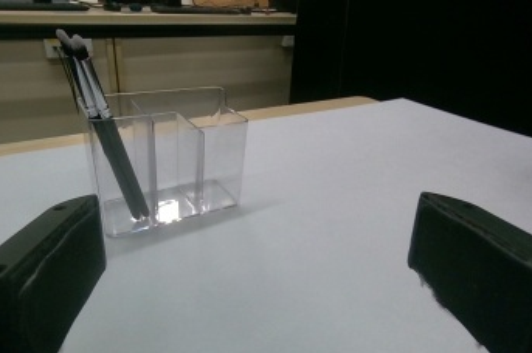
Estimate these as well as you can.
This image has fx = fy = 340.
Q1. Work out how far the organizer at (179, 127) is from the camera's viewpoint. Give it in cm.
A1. Relative to the camera, the organizer at (179, 127) sits at a depth of 25.4cm.

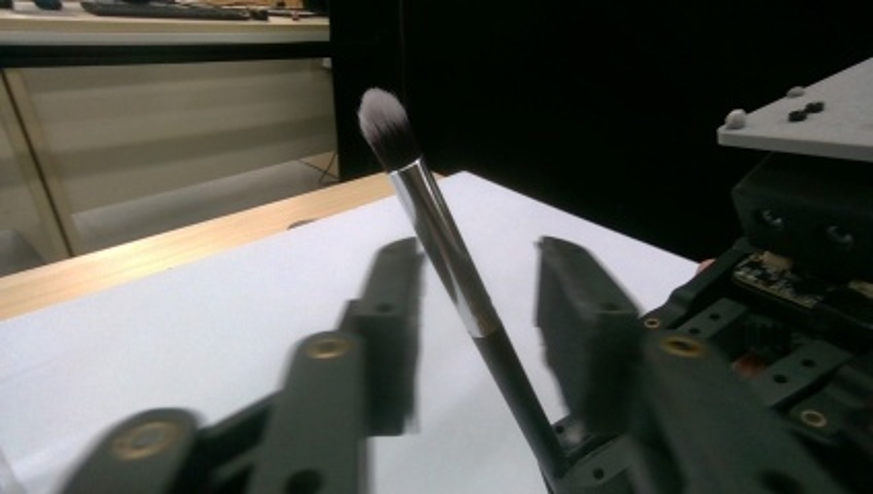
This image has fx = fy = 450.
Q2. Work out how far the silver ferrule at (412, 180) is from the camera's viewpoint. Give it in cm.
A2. Relative to the camera, the silver ferrule at (412, 180) sits at a depth of 8.1cm.

